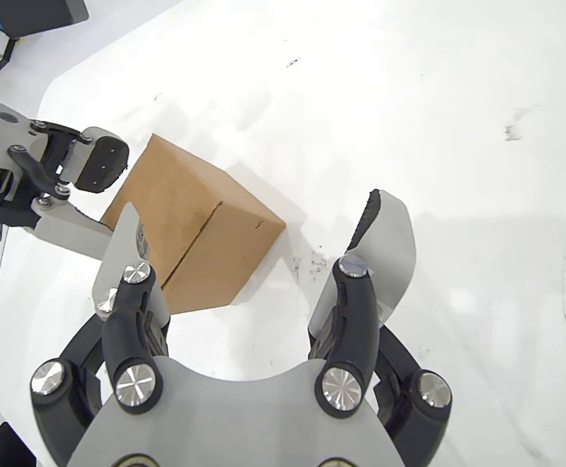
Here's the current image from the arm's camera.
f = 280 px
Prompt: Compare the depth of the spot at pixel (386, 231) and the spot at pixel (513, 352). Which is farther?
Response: The spot at pixel (513, 352), by depth.

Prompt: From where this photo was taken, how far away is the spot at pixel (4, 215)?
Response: Somewhere near 12.3 cm.

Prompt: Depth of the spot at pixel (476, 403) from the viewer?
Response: Close to 15.0 cm.

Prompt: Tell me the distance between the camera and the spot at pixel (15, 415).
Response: 35.3 cm from the camera.

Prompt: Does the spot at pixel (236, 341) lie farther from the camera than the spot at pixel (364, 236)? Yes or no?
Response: Yes

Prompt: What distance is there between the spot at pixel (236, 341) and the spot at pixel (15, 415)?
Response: That's roughly 40.6 cm.

